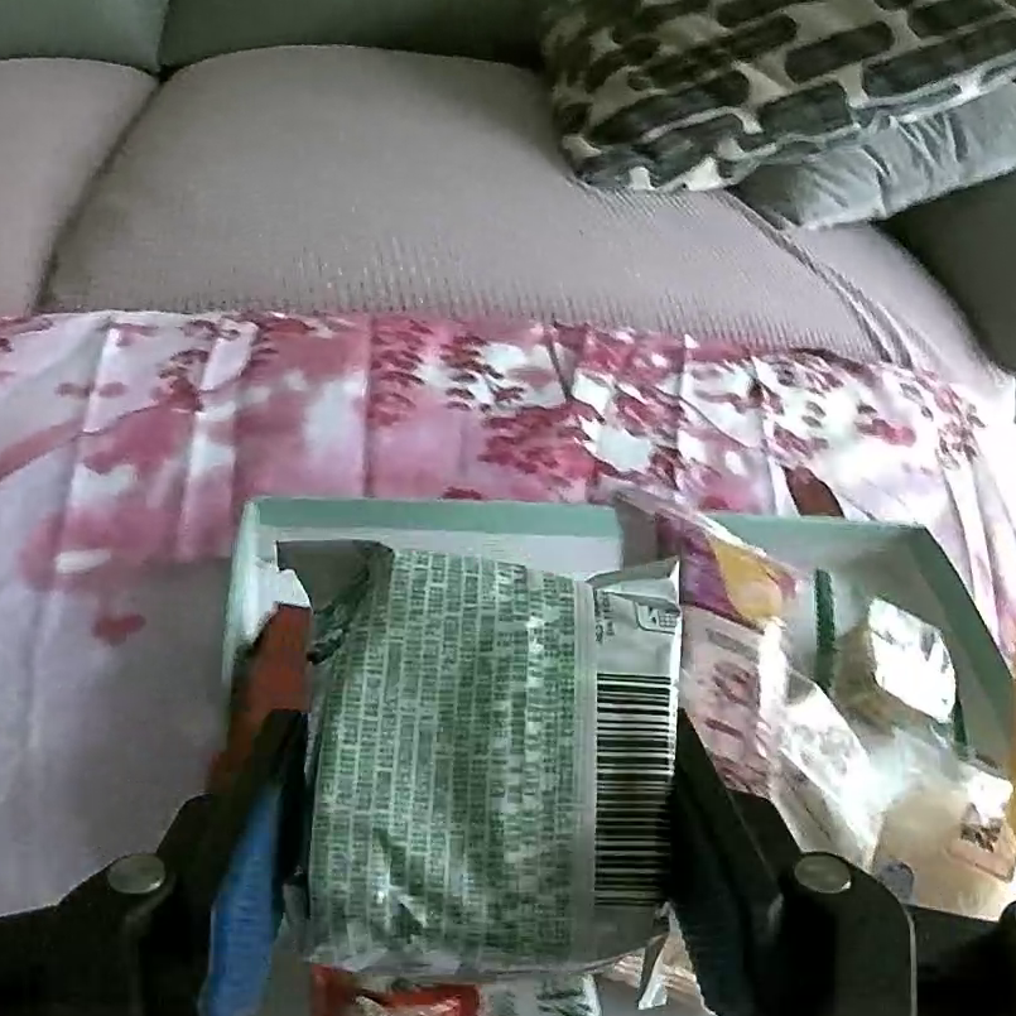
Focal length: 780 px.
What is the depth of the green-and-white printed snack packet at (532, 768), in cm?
10.5
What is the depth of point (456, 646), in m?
0.107
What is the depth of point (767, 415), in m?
0.392
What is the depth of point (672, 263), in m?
0.481
